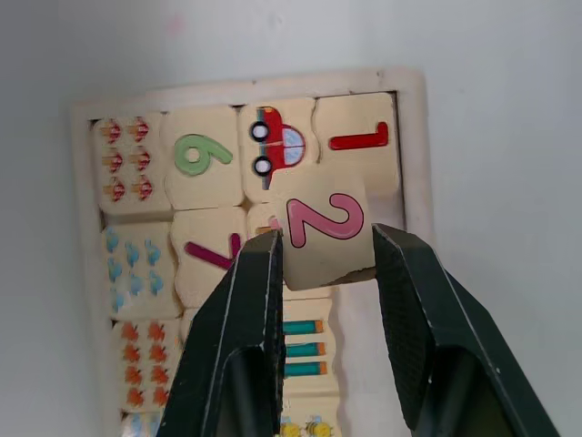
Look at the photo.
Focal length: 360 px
What's farther from the viewpoint: the point at <97, 349> or the point at <416, 98>? Reply in plain English.
The point at <97, 349> is further away.
Please verify whether the lens is less than 24 cm from the point at <444, 15>. Answer yes or no.
Yes.
Depth to the point at <165, 150>, please. Use cm. Reply in plain English.
It's 12.8 cm away.
Estimate the real-world distance between the point at <135, 113> and the point at <444, 15>. Use cm. Reply in plain English.
approx 11.3 cm
For the log: distance between the point at <366, 157> and the point at <416, 98> (cm)? Reply in plain English.
Close to 2.7 cm.
Guess how far the point at <575, 360> is from the lens. Use cm. Reply in plain English.
It's 12.1 cm away.
Measure the point at <165, 150> to the point at <575, 360>, straight line. Use cm. Reply in plain English.
Looks like 16.2 cm.
